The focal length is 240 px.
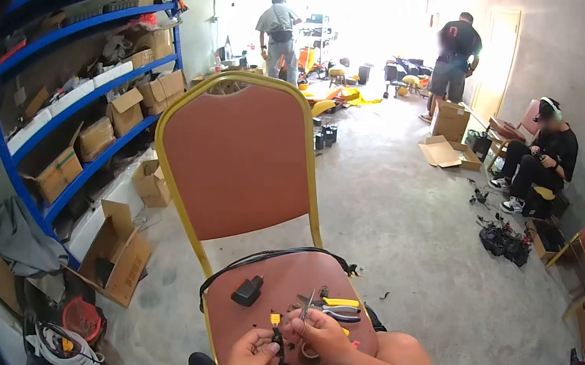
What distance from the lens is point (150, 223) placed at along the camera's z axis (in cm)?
133.6

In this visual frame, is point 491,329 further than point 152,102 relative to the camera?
No

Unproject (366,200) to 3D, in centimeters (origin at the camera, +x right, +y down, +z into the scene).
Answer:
(46.6, 11.3, 143.8)

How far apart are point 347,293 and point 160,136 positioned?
1.968 ft

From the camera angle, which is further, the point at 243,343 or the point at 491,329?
the point at 491,329

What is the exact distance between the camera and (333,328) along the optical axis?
0.344 m

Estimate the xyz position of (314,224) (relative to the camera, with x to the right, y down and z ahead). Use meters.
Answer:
(0.065, 0.128, 0.711)

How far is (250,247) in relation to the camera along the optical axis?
4.070ft

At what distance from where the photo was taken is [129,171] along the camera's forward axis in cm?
135.0

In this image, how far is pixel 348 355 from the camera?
12.28 inches

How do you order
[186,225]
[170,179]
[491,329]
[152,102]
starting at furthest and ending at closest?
[152,102] > [491,329] > [186,225] > [170,179]

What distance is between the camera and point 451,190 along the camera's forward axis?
4.842ft

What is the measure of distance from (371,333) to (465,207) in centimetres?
138.3

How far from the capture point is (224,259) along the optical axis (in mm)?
1135

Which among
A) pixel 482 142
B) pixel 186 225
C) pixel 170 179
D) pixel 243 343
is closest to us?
pixel 243 343

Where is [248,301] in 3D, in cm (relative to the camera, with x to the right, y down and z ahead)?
(-11.5, 28.8, 51.7)

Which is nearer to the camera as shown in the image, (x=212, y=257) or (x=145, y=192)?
(x=212, y=257)

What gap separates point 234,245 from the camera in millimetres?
1241

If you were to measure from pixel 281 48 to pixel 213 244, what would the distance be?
2.331 meters

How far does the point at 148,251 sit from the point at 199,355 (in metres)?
0.674

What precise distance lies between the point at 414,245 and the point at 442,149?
4.047ft

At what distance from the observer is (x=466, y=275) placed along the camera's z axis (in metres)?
0.947

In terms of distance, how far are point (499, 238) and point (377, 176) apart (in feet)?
3.259
